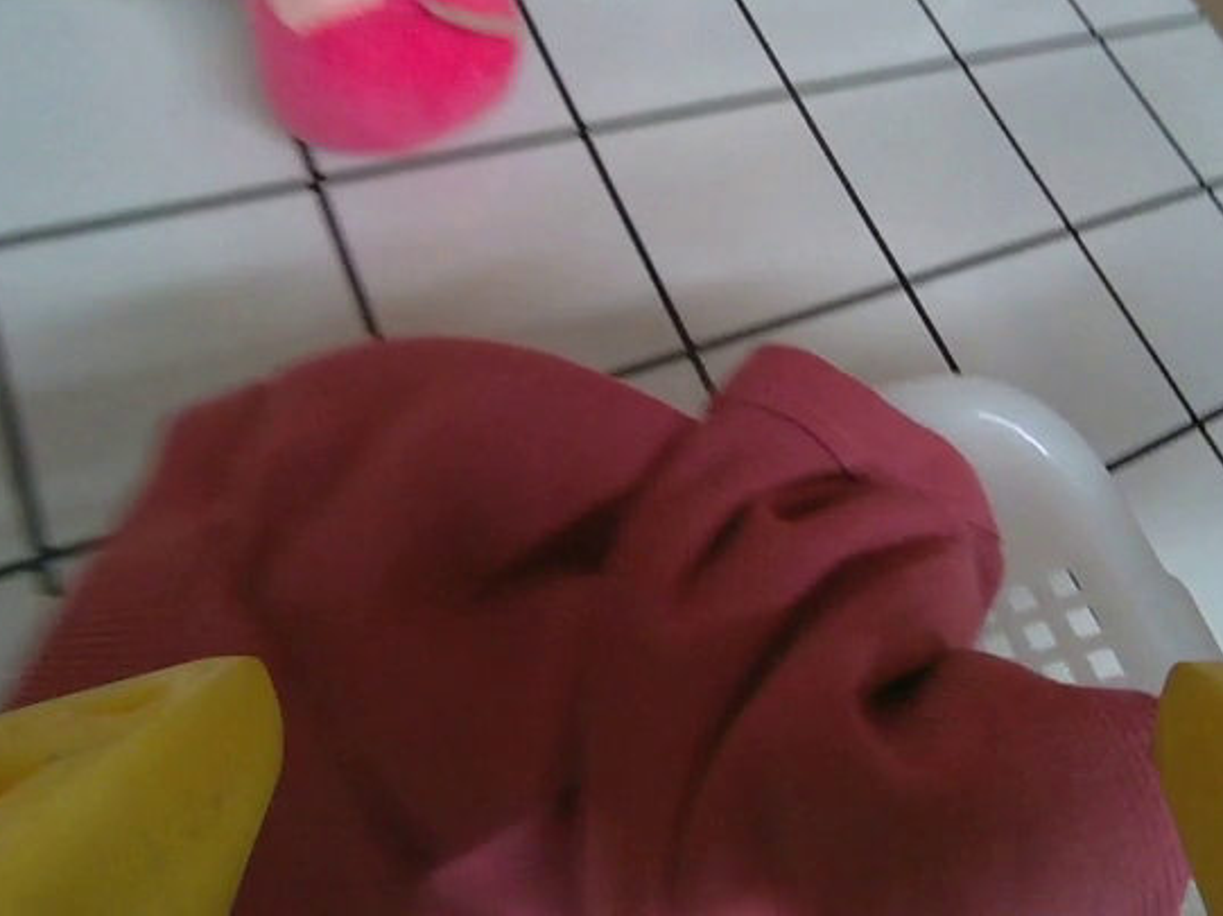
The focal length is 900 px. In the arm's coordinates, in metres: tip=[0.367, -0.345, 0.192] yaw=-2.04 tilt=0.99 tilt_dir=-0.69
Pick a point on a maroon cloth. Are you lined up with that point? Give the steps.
Maroon cloth: pixel (620, 598)
Spot straight below the gripper: (598, 758)
Offset right in the image ≈ 0.002 m
Offset up in the image ≈ 0.026 m
Image right, in the arm's axes = (cos(yaw), sin(yaw)) = (cos(-2.04), sin(-2.04)) = (-0.452, -0.892)
Image up, in the arm's axes = (-sin(yaw), cos(yaw)) = (0.892, -0.452)
Move = offset right · image right + offset up · image up = 0.002 · (-0.452, -0.892) + 0.026 · (0.892, -0.452) = (0.022, -0.014) m
Goal = tip + move = (0.367, -0.345) + (0.022, -0.014) = (0.389, -0.359) m
Distance to move = √(0.022² + (-0.014)²) = 0.026 m
Lined up (within 0.02 m)? 0.026 ≥ 0.02, so no
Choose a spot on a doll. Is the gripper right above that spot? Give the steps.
Doll: pixel (369, 12)
Spot straight below the gripper: (598, 758)
Offset right in the image ≈ -0.070 m
Offset up in the image ≈ 0.204 m
Image right, in the arm's axes = (cos(yaw), sin(yaw)) = (cos(-2.04), sin(-2.04)) = (-0.452, -0.892)
Image up, in the arm's axes = (-sin(yaw), cos(yaw)) = (0.892, -0.452)
Move = offset right · image right + offset up · image up = -0.070 · (-0.452, -0.892) + 0.204 · (0.892, -0.452) = (0.214, -0.030) m
Goal = tip + move = (0.367, -0.345) + (0.214, -0.030) = (0.581, -0.375) m
Distance to move = √(0.214² + (-0.030)²) = 0.216 m
Lined up (within 0.02 m)? 0.216 ≥ 0.02, so no
